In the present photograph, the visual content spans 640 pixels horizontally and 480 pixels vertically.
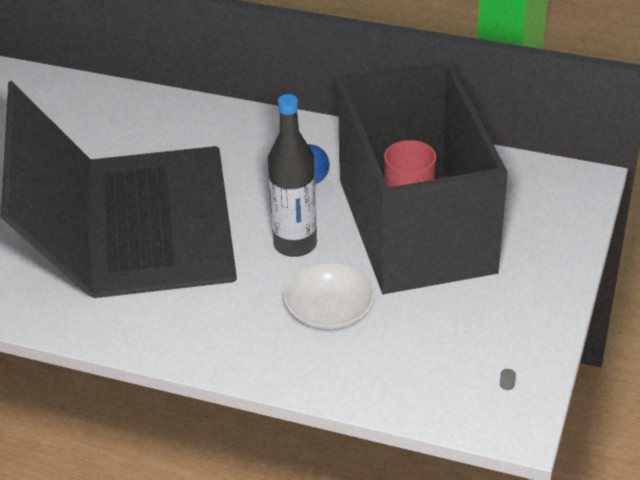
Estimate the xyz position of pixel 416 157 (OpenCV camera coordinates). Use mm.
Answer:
(170, -145, 2371)

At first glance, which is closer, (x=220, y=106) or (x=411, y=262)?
(x=411, y=262)

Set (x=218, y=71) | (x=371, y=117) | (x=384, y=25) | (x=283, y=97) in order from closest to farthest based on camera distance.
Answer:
1. (x=283, y=97)
2. (x=371, y=117)
3. (x=384, y=25)
4. (x=218, y=71)

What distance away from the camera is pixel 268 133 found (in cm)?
252.9

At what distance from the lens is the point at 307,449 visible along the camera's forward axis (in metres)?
2.758

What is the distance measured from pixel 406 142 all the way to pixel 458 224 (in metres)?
0.267

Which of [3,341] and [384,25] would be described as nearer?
[3,341]

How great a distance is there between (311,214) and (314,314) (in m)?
0.174

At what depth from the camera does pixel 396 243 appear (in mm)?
2135

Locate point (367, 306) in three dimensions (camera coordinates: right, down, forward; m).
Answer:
(0.076, 0.107, 2.156)

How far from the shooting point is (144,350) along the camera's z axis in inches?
83.77

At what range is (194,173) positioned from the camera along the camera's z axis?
7.970ft

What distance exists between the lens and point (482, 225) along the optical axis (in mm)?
2151

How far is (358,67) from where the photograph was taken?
2576 millimetres

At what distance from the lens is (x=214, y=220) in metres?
2.334

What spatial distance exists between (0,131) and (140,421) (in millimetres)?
685

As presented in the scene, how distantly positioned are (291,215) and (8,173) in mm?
460
